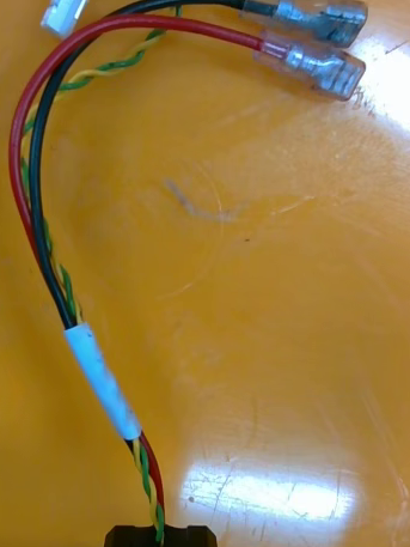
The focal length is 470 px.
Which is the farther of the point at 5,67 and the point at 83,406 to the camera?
the point at 83,406

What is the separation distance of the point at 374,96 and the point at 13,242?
0.257 feet

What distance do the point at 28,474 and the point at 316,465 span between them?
7.4cm

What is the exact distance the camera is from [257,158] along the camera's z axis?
9.9cm

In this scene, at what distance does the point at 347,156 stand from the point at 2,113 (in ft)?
0.226

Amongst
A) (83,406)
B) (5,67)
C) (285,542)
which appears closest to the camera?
(5,67)

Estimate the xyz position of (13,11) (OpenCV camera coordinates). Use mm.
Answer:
(-34, -46, 83)

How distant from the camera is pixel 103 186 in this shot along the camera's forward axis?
0.094m

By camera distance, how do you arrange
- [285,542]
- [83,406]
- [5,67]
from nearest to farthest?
[5,67] < [83,406] < [285,542]

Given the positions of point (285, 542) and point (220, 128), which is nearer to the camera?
point (220, 128)

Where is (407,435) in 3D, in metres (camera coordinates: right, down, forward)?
(0.053, 0.043, 0.126)

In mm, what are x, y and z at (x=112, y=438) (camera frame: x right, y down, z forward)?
(-22, 40, 110)

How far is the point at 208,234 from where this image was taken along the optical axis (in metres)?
0.101

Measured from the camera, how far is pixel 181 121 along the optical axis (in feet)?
0.308

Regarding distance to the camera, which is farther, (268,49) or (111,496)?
(111,496)

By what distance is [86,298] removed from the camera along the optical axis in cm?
10.0

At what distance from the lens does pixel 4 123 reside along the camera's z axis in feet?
0.288

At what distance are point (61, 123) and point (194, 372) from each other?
0.060 meters

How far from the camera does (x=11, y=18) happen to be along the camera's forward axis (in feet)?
0.274

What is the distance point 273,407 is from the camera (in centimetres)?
11.6

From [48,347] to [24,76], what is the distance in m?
0.054

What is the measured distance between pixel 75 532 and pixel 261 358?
66mm

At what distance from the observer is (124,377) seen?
0.106m
